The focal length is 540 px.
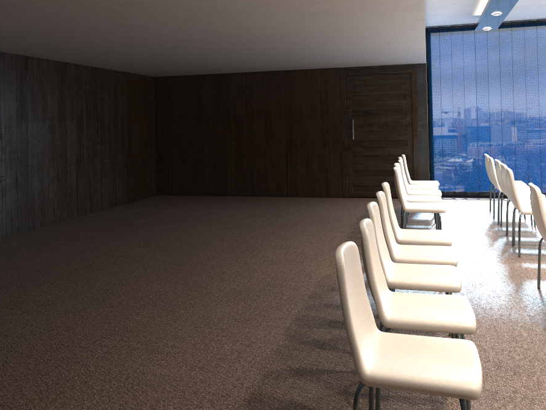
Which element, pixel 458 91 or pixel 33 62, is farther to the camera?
pixel 458 91

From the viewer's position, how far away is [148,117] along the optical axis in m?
10.7

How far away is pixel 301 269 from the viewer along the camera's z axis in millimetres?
5380

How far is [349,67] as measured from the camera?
977 cm

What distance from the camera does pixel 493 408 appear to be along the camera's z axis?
282 cm

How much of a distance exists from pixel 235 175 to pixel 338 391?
7933 millimetres

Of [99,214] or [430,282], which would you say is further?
[99,214]

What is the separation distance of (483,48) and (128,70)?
6459 millimetres

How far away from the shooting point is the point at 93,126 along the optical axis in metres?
8.99

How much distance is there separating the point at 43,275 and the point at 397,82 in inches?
269

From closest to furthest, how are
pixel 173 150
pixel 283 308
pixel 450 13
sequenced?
pixel 283 308 < pixel 450 13 < pixel 173 150

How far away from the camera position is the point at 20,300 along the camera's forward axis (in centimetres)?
467

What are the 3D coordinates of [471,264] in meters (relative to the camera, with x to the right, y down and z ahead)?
(1.95, 0.57, 5.43)

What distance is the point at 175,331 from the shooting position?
390cm

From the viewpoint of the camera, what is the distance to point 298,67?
31.4 feet

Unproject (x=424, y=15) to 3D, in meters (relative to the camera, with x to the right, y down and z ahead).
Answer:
(1.50, -1.86, 5.08)

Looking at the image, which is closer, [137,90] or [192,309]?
[192,309]

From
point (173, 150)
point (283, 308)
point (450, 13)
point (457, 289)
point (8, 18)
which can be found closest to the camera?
point (457, 289)

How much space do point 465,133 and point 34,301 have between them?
7.67m

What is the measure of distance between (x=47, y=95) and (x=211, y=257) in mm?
3959

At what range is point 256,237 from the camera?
6.88m

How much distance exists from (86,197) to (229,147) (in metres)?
2.97

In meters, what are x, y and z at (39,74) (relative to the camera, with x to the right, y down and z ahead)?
(-3.42, -1.88, 7.65)
